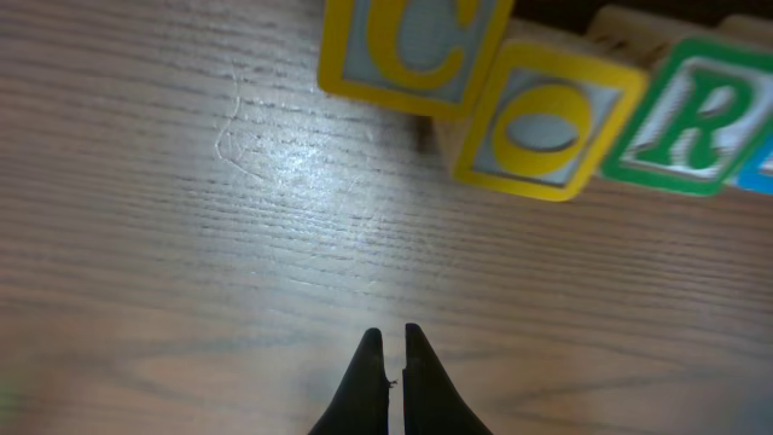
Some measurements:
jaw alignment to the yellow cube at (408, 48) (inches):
right 0, up 3
